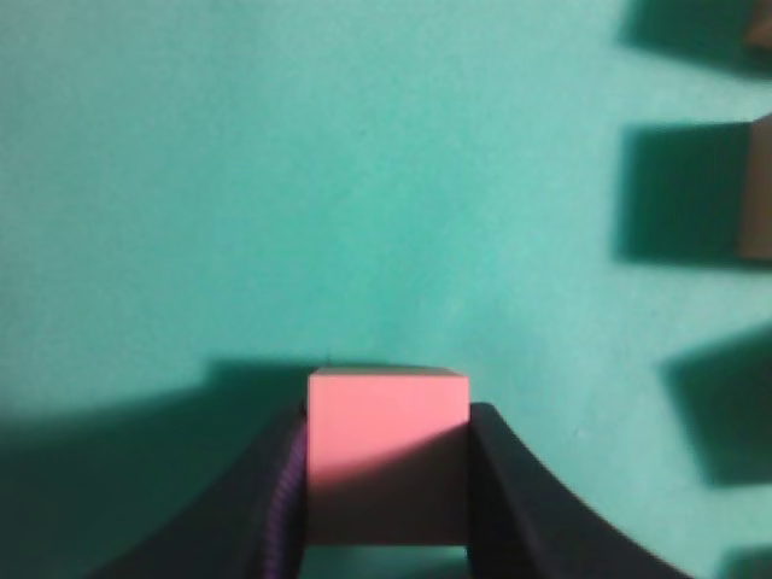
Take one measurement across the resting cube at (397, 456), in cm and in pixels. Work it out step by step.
Physical size ≈ 2.9 cm
Edge pixels: (308, 456), (466, 456)
Size in pixels = 466 - 308 = 158 px
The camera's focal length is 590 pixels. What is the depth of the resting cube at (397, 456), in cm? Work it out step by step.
Distance = focal length * physical size / size in pixels = 590 * 2.9 / 158 = 10.8 cm
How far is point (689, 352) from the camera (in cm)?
13.1
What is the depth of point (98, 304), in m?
0.147
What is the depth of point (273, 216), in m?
0.140
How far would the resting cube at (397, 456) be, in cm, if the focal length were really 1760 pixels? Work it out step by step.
Distance = focal length * physical size / size in pixels = 1760 * 2.9 / 158 = 32.3 cm
